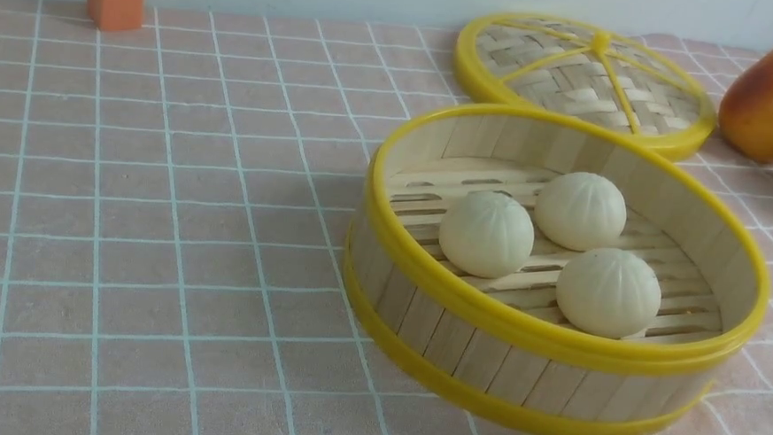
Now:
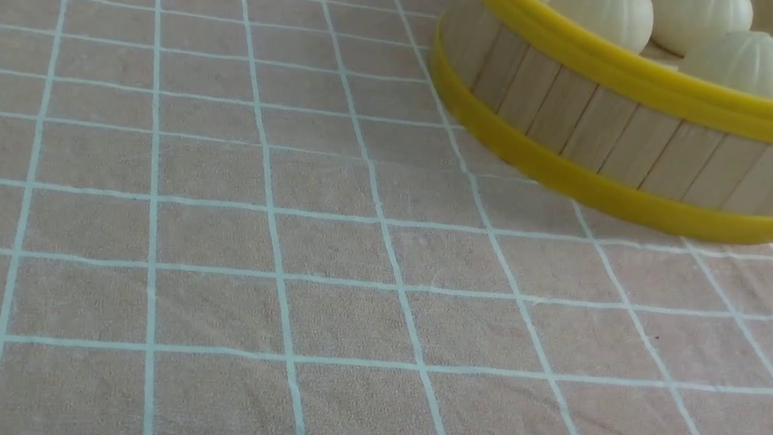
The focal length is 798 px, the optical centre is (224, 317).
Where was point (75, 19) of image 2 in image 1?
[21, 264]
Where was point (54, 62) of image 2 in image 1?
[2, 316]
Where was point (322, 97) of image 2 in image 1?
[245, 320]
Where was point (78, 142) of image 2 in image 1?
[24, 408]
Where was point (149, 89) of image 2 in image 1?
[88, 335]
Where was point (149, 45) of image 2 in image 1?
[88, 283]
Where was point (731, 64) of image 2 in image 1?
[598, 287]
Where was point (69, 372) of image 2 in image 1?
out of view
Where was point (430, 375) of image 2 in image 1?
out of view
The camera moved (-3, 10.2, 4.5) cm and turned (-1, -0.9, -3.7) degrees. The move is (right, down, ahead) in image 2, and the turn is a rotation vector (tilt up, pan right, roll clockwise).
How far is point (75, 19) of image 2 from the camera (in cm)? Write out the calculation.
In image 1: (21, 264)
Lens distortion: small
Without the rotation = (21, 264) rotated by (1, 0.9, 3.7) degrees = (38, 238)
Parallax in y = 238 - 19 = 219 px
Pixels from centre = 238 - 317 = -79 px
Depth = (focal length * move down - pixels from centre * move ahead) / parallax = (798 * 10.2 - (-79) * 4.5) / 219 = (8139.6 - (-355.5)) / 219 = 8495.1 / 219 = 38.8 cm
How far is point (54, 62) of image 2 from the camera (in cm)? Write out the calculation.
In image 1: (2, 316)
Lens distortion: small
Without the rotation = (2, 316) rotated by (1, 0.9, 3.7) degrees = (16, 288)
Parallax in y = 288 - 62 = 226 px
Pixels from centre = 288 - 317 = -29 px
Depth = (focal length * move down - pixels from centre * move ahead) / parallax = (798 * 10.2 - (-29) * 4.5) / 226 = (8139.6 - (-130.5)) / 226 = 8270.1 / 226 = 36.6 cm
